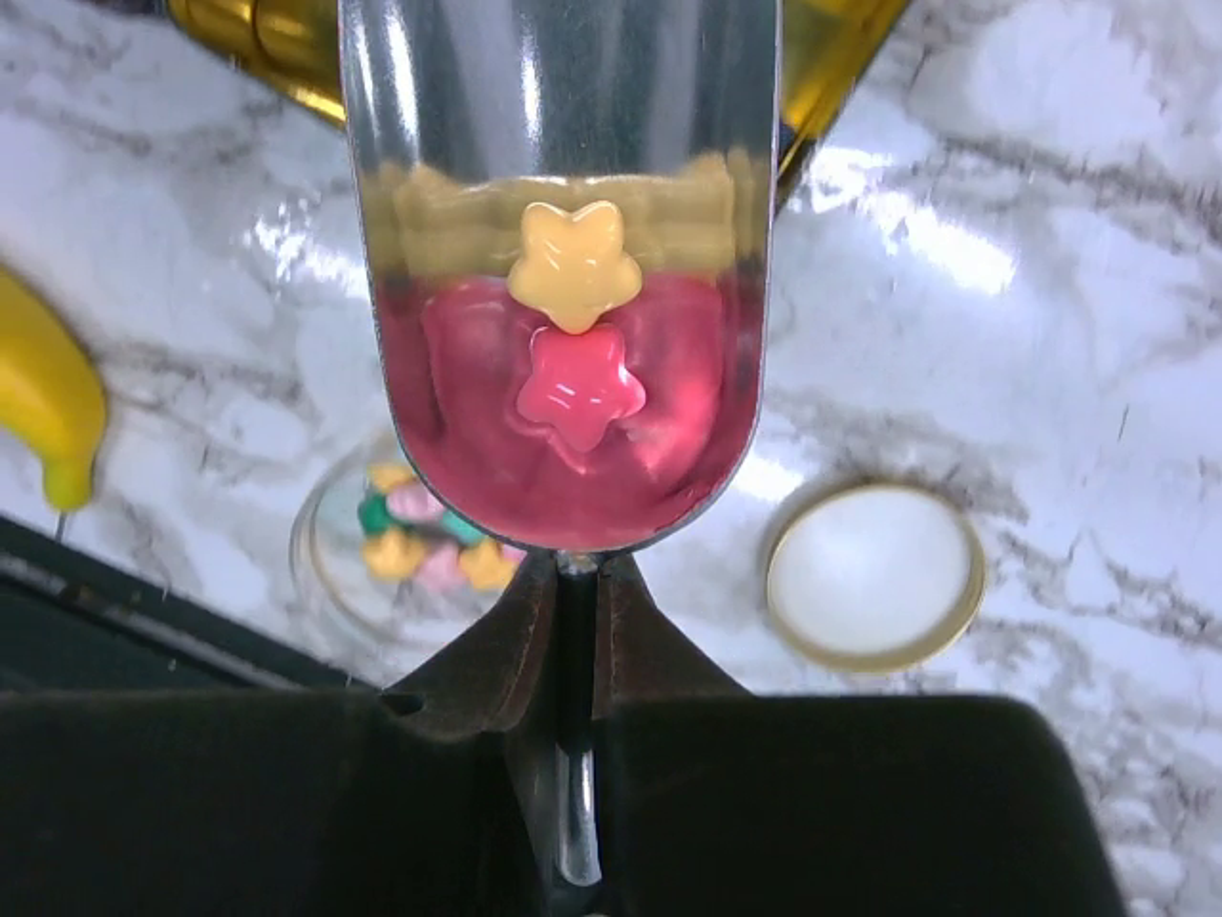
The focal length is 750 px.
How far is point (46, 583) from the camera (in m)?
0.333
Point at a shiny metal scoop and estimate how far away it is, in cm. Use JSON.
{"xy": [566, 157], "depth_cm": 10.8}
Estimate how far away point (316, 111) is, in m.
0.243
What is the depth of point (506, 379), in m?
0.117
